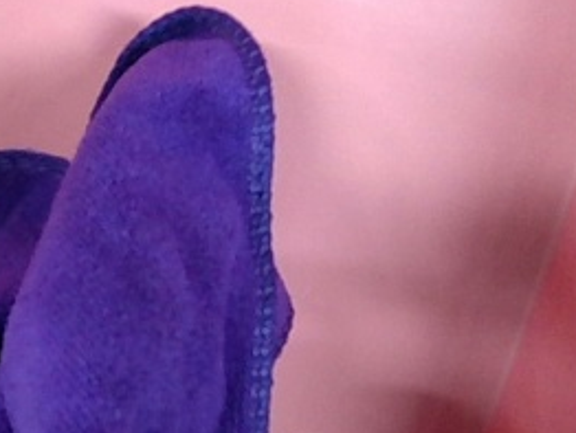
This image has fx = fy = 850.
(1) Depth reading at the surface at <203, 179>?
A) 0.169 m
B) 0.102 m
Solution: A) 0.169 m
(2) Work out which of the surface at <100, 236> and the surface at <330, 168> is closer to the camera.
A) the surface at <330, 168>
B) the surface at <100, 236>
Solution: B) the surface at <100, 236>
(3) The surface at <561, 229> and the surface at <238, 181>: which of them is farther from the lens?
A) the surface at <238, 181>
B) the surface at <561, 229>
Solution: B) the surface at <561, 229>
(4) How much is the distance from the surface at <399, 71> to the surface at <218, 42>?
A) 0.156 m
B) 0.049 m
C) 0.106 m
D) 0.072 m
Solution: D) 0.072 m
(5) depth from camera for the surface at <399, 71>
A) 0.240 m
B) 0.383 m
Solution: A) 0.240 m
